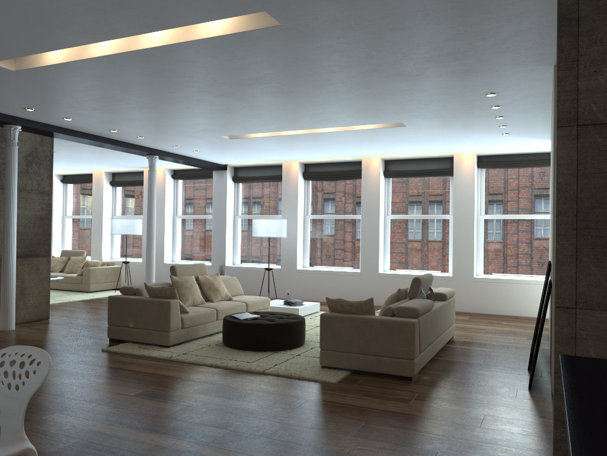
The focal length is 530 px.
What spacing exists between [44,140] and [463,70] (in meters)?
6.47

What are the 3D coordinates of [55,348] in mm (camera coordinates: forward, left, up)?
(6321, 2983, -1443)

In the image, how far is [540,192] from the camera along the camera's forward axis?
976 cm

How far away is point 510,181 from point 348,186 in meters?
3.25

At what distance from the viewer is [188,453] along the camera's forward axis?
3.34 m

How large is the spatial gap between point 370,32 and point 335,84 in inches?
56.8

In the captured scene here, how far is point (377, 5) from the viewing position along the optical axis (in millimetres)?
3630

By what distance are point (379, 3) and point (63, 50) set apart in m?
3.12

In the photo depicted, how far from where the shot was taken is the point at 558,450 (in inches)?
115

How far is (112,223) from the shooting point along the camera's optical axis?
1206cm

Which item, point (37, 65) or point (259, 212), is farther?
point (259, 212)

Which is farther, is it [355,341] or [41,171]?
[41,171]

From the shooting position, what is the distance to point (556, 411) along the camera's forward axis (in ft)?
9.60

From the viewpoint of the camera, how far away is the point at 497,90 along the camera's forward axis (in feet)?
18.6

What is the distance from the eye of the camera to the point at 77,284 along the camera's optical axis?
12.1m

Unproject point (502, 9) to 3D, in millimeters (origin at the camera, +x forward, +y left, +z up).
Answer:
(3672, -1389, 1522)

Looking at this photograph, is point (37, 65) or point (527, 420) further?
point (37, 65)

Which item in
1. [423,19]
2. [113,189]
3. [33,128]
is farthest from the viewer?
[113,189]

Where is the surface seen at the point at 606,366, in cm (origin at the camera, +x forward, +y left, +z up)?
(194, -112, -51)

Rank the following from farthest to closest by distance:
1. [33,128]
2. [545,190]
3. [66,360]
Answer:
1. [545,190]
2. [33,128]
3. [66,360]

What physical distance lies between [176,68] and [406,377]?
375 cm

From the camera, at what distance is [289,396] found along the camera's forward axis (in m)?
4.57

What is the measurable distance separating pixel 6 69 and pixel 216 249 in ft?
24.4
